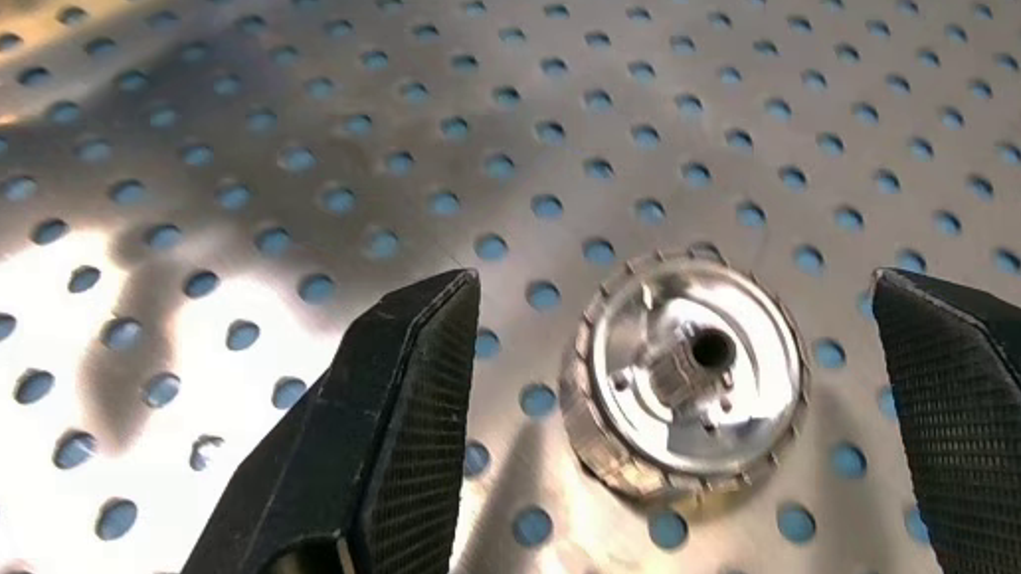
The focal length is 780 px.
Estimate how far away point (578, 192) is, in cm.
16.4
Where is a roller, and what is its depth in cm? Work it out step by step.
Pixel: (687, 373)
Endpoints: (660, 256), (702, 496)
Apparent span = sqrt((702 - 660)^2 + (496 - 256)^2) = 244 px
True span ≈ 3.5 cm
Distance from the camera = focal length * true span / apparent span = 780 * 3.5 / 244 = 11.2 cm
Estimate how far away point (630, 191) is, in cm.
16.5
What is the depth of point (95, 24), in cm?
18.5
